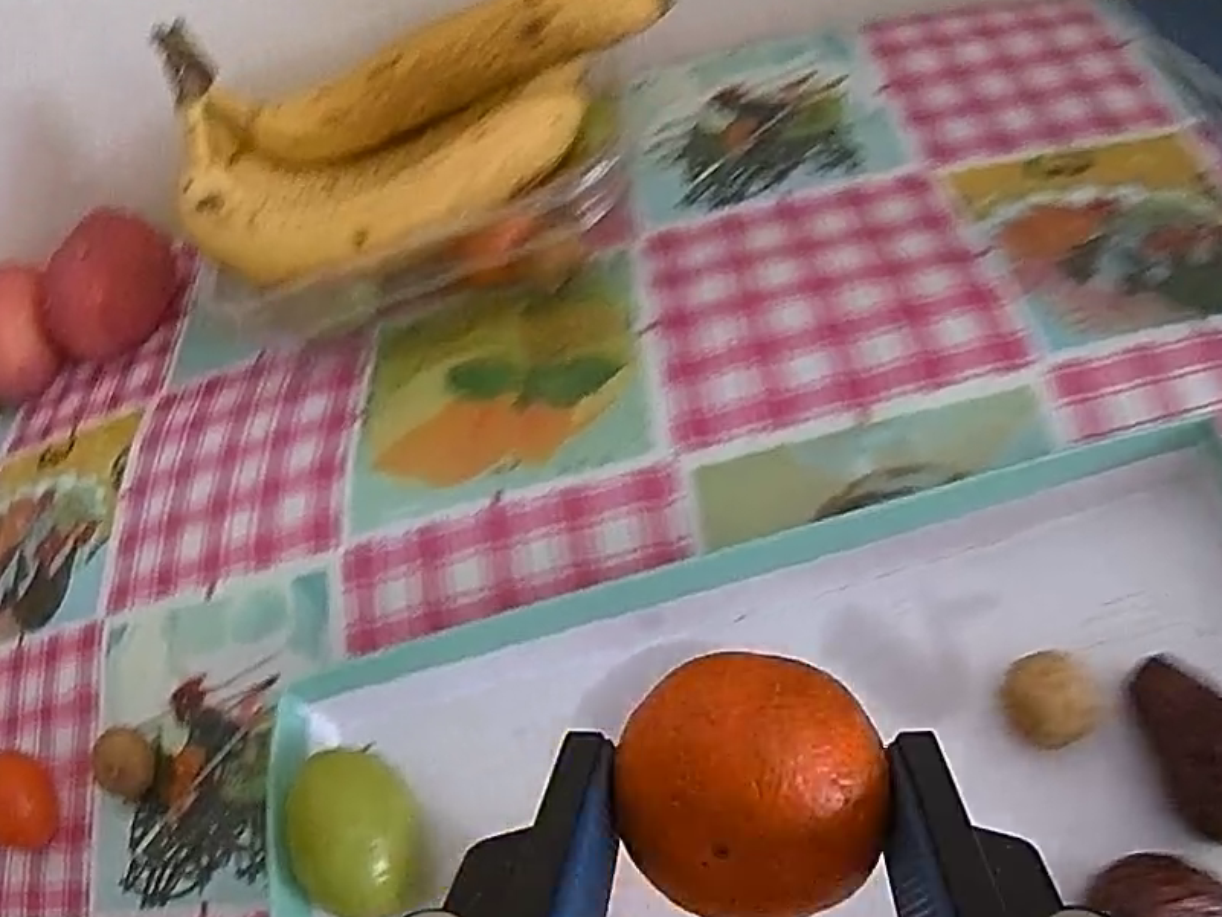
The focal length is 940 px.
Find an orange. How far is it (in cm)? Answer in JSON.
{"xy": [748, 762], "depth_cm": 10.7}
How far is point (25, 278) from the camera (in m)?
0.389
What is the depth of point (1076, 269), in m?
0.315
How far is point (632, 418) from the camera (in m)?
0.314
